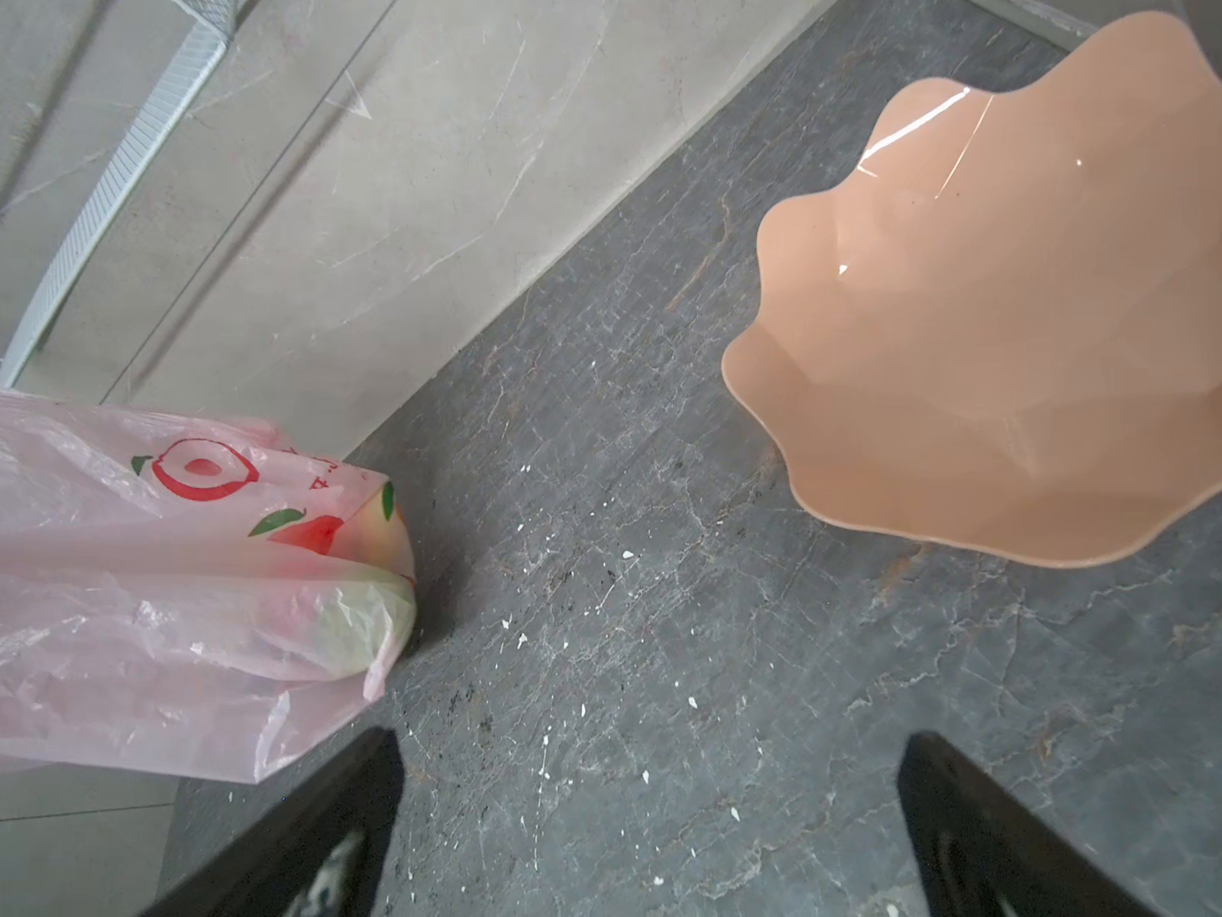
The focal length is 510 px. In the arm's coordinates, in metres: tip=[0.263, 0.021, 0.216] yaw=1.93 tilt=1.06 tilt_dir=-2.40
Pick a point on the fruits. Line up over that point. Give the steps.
Fruits: pixel (368, 620)
Spot straight below the gripper: (879, 743)
Error right in the picture ≈ -0.294 m
Error up in the picture ≈ 0.071 m
Picture right, in the arm's axes = (cos(yaw), sin(yaw)) = (cos(1.93), sin(1.93)) = (-0.352, 0.936)
Picture up, in the arm's axes = (-sin(yaw), cos(yaw)) = (-0.936, -0.352)
Move = error right × picture right + error up × picture up = -0.294 × (-0.352, 0.936) + 0.071 × (-0.936, -0.352) = (0.037, -0.300) m
Target = tip + move = (0.263, 0.021) + (0.037, -0.300) = (0.300, -0.279) m
Distance to move = √(0.037² + (-0.300)²) = 0.302 m
Lined up before the move (within 0.02 m)? 0.302 ≥ 0.02, so no
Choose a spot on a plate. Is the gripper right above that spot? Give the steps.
Plate: pixel (1063, 333)
Spot straight below the gripper: (879, 743)
Error right in the picture ≈ 0.125 m
Error up in the picture ≈ 0.173 m
Picture right, in the arm's axes = (cos(yaw), sin(yaw)) = (cos(1.93), sin(1.93)) = (-0.352, 0.936)
Picture up, in the arm's axes = (-sin(yaw), cos(yaw)) = (-0.936, -0.352)
Move = error right × picture right + error up × picture up = 0.125 × (-0.352, 0.936) + 0.173 × (-0.936, -0.352) = (-0.206, 0.056) m
Target = tip + move = (0.263, 0.021) + (-0.206, 0.056) = (0.057, 0.077) m
Distance to move = √((-0.206)² + 0.056²) = 0.213 m
Lined up (within 0.02 m)? 0.213 ≥ 0.02, so no
